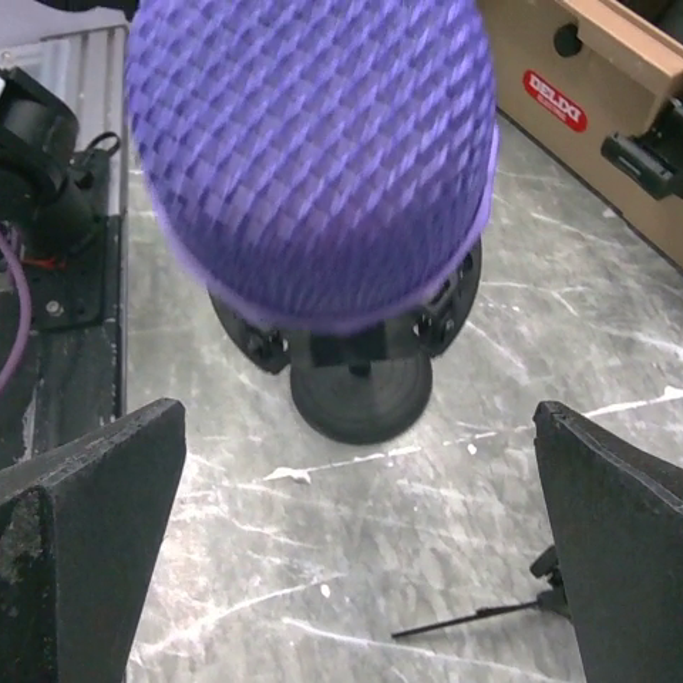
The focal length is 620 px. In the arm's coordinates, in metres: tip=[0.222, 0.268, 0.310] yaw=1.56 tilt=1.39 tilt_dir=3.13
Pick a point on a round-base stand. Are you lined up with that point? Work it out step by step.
Round-base stand: at (357, 401)
Where the gripper would land if lowered straight down: (385, 592)
Offset right in the picture ≈ -0.019 m
Offset up in the picture ≈ 0.129 m
Picture right, in the arm's axes = (cos(yaw), sin(yaw)) = (cos(1.56), sin(1.56)) = (0.011, 1.000)
Picture up, in the arm's axes = (-sin(yaw), cos(yaw)) = (-1.000, 0.011)
Move = offset right × picture right + offset up × picture up = -0.019 × (0.011, 1.000) + 0.129 × (-1.000, 0.011) = (-0.129, -0.018) m
Target = tip + move = (0.222, 0.268) + (-0.129, -0.018) = (0.093, 0.250) m
Distance to move = √((-0.129)² + (-0.018)²) = 0.130 m
Lined up (within 0.02 m)? 0.130 ≥ 0.02, so no
